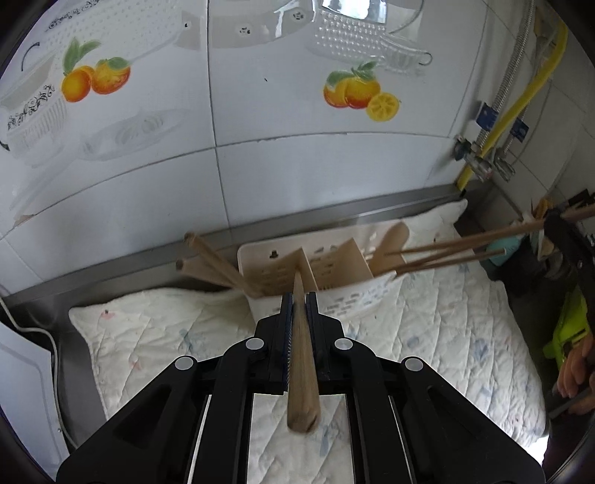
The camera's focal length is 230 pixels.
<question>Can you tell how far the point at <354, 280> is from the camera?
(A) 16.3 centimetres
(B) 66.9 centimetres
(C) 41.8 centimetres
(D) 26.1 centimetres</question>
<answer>D</answer>
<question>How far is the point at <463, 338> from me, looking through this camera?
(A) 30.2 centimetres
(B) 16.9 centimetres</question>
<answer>A</answer>
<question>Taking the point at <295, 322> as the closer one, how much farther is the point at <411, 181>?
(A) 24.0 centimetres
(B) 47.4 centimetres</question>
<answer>A</answer>
